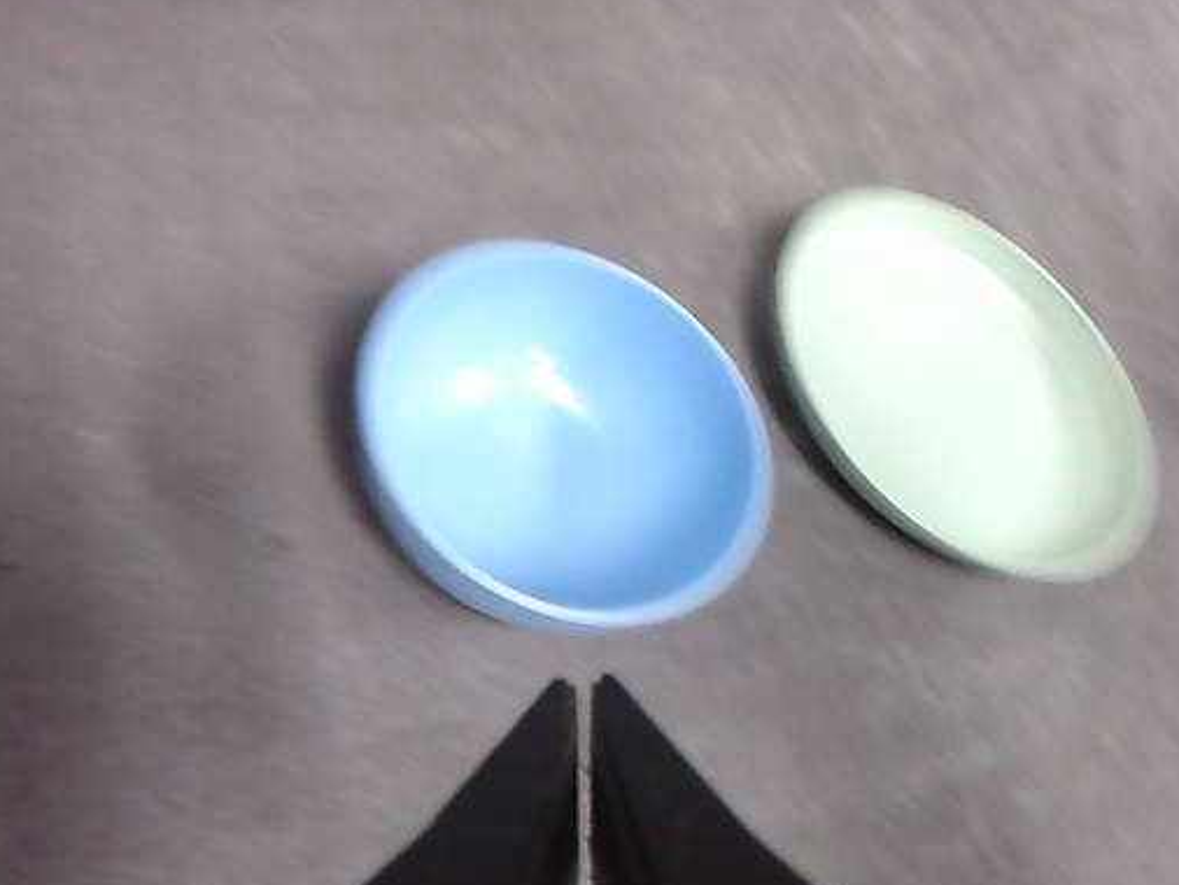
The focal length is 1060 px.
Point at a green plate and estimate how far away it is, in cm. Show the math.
Position in the image: (965, 394)
Edges: (796, 225), (1129, 557)
Apparent span = √((1129 − 796)² + (557 − 225)²) = 470 px
True span ≈ 20.9 cm
Distance from the camera = focal length × true span ÷ apparent span = 1060 × 20.9 ÷ 470 = 47.1 cm
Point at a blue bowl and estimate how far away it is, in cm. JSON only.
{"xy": [565, 448], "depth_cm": 38.7}
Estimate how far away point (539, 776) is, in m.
0.096
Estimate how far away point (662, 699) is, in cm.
36.4
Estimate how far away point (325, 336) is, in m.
0.375
